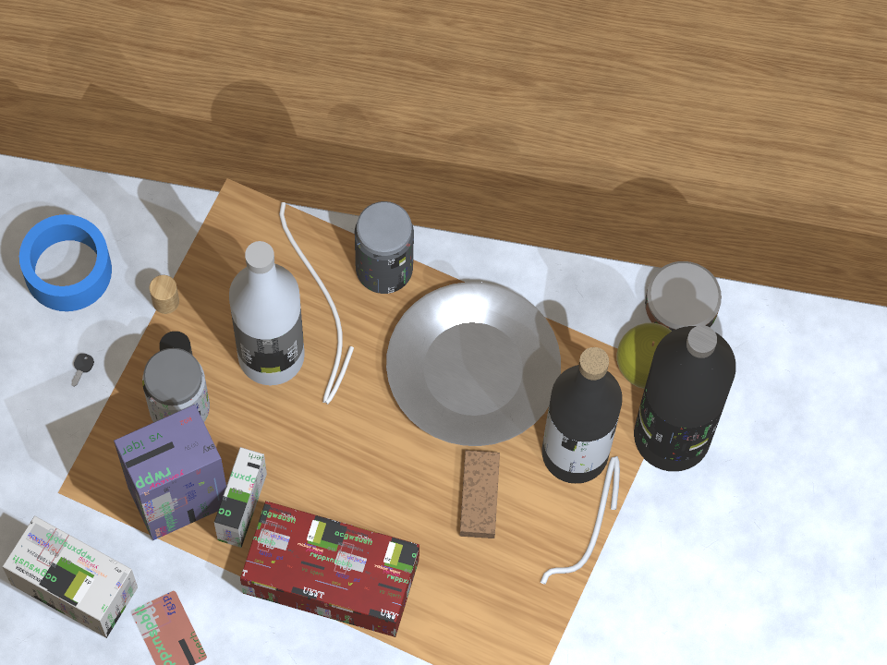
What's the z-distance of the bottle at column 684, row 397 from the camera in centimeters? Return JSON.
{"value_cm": 283}

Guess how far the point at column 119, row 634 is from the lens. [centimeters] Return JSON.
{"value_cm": 297}

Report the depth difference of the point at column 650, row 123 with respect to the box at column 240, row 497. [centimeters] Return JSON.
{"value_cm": 91}

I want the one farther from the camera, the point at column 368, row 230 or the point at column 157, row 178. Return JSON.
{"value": "point at column 157, row 178"}

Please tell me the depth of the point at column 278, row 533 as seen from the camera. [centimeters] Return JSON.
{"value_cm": 295}

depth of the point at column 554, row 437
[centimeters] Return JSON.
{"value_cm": 293}

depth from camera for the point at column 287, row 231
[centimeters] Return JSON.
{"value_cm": 314}

